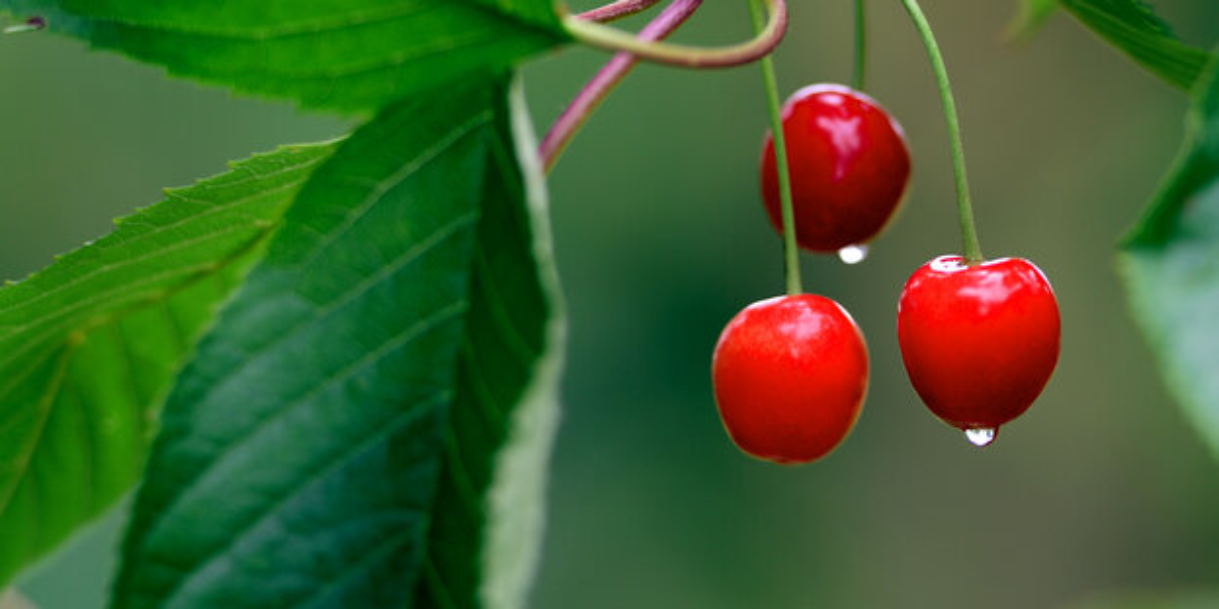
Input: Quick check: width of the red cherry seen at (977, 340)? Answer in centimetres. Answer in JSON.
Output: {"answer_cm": 2.0}
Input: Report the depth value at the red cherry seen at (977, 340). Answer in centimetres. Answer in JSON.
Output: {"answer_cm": 26.6}
